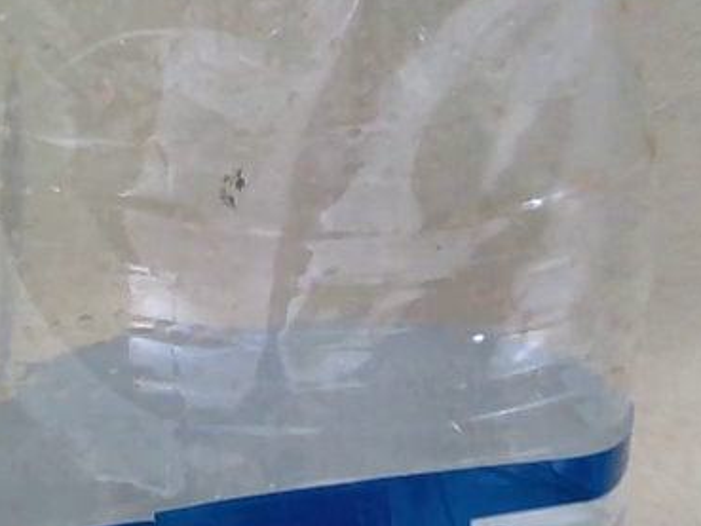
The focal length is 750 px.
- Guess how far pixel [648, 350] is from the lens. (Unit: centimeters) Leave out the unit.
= 14.5
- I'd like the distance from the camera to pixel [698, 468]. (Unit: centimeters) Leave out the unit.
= 14.5
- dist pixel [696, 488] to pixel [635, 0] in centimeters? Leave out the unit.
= 9.3
